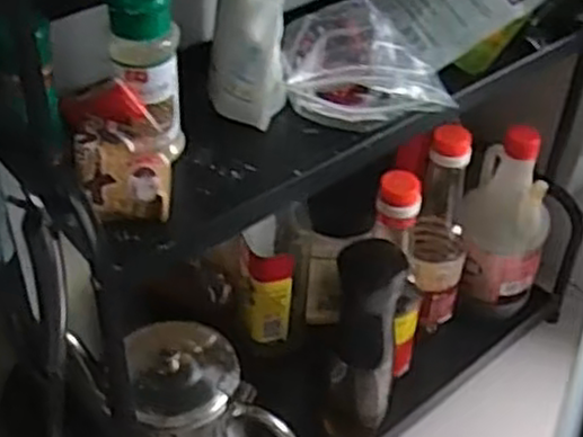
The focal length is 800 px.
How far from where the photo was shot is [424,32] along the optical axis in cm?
62.2

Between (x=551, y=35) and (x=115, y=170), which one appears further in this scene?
(x=551, y=35)

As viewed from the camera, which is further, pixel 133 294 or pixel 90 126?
pixel 133 294

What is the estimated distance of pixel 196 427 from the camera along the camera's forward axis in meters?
0.633

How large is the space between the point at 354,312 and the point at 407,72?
19.9 cm

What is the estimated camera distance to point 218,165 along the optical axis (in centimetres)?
55.5

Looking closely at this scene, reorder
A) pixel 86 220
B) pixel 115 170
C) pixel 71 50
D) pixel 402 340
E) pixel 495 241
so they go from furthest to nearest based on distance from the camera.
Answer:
pixel 495 241, pixel 402 340, pixel 71 50, pixel 115 170, pixel 86 220

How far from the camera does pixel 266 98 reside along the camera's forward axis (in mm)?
569

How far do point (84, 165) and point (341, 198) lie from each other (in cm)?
26.4

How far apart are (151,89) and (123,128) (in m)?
0.036

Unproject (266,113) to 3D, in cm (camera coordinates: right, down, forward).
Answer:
(-1.8, -7.6, 57.6)

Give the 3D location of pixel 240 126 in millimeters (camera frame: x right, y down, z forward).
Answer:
(-37, -68, 591)

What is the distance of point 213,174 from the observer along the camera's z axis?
21.46 inches

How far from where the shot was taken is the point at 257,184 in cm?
55.0

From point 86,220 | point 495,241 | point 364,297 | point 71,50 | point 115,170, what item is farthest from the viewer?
point 495,241

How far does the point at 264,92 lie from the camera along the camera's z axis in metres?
0.566

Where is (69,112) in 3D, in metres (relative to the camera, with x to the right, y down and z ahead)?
(-0.148, -0.071, 0.530)

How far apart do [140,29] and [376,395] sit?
1.262 feet

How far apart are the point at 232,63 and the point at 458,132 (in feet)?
0.745

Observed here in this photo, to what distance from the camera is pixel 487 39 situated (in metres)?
0.622

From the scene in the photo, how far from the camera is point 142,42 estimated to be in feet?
1.632

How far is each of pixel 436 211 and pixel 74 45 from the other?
35.8cm

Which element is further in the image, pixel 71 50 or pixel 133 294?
pixel 133 294
